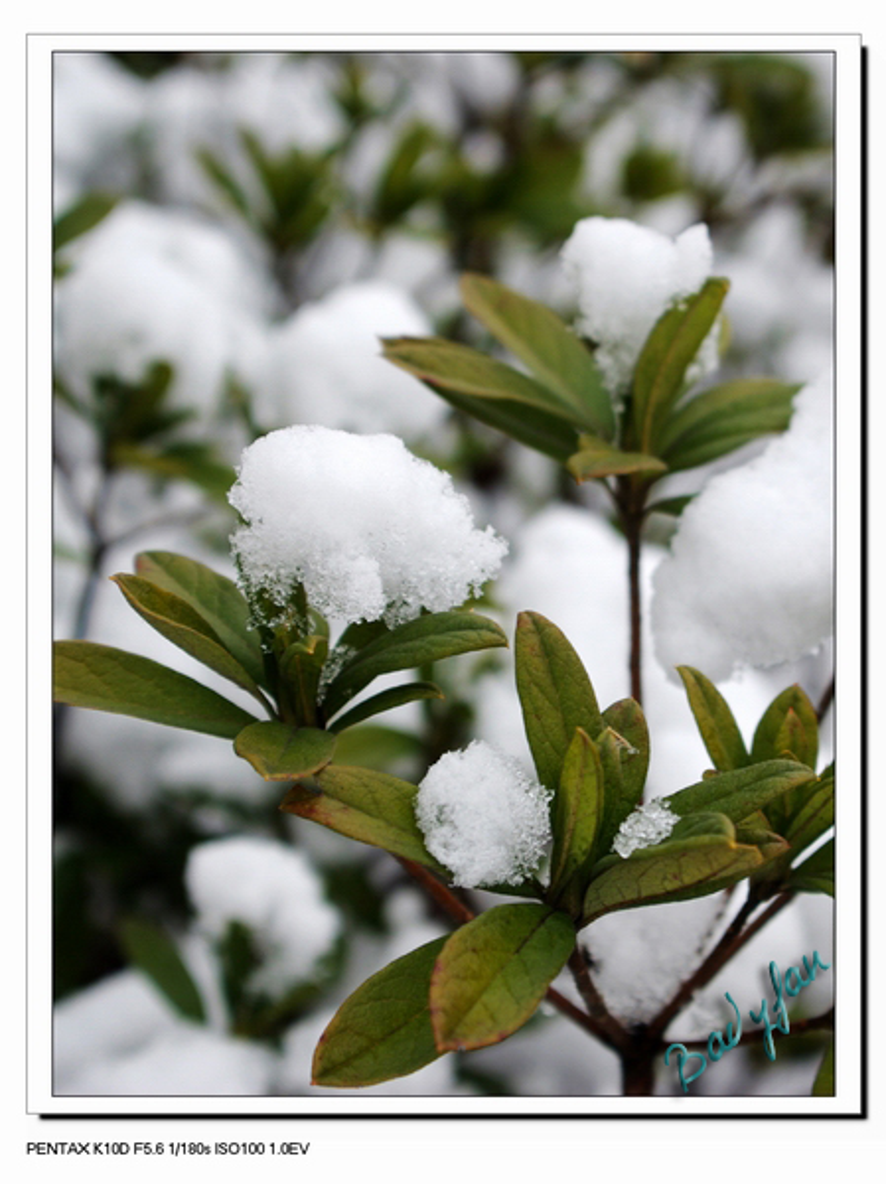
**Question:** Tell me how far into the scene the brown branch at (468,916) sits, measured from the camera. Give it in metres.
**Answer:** ~0.290 metres

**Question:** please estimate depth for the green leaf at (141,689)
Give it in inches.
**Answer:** ~10.7 inches

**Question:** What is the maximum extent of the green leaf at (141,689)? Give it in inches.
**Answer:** ~1.5 inches

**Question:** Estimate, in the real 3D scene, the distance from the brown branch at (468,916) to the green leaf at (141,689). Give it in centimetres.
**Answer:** ~7.8 centimetres

